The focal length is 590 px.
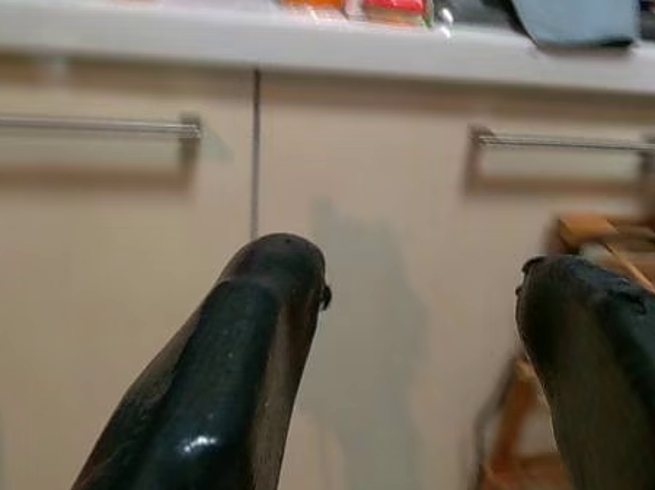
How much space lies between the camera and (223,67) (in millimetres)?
446

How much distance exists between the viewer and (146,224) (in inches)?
20.24

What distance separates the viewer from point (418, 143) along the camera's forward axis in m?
0.503

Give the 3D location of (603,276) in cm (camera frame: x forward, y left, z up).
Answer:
(8.2, -4.0, -0.5)

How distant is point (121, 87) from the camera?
446 mm

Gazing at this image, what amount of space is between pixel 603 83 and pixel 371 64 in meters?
0.206

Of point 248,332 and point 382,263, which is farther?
point 382,263

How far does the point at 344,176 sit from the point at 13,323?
0.327 metres

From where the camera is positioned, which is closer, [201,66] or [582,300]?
[582,300]

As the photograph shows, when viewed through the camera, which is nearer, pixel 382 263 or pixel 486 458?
pixel 382 263

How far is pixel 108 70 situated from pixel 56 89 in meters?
0.042

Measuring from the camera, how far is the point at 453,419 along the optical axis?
0.714 m

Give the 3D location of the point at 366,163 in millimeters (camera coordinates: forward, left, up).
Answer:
(509, -34, 71)

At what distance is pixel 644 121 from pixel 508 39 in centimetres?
16.6

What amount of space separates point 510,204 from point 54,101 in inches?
15.63

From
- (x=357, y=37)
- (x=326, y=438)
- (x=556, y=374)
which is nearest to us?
(x=556, y=374)

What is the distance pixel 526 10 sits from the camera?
47.9 centimetres

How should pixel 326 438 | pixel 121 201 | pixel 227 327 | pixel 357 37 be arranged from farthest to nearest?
1. pixel 326 438
2. pixel 121 201
3. pixel 357 37
4. pixel 227 327

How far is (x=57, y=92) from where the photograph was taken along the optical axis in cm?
44.3

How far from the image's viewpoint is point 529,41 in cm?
46.5

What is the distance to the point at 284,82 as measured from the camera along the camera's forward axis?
46.0 cm

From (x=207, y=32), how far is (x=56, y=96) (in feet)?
0.406

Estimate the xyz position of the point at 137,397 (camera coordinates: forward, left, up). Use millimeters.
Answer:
(64, 20, -16)
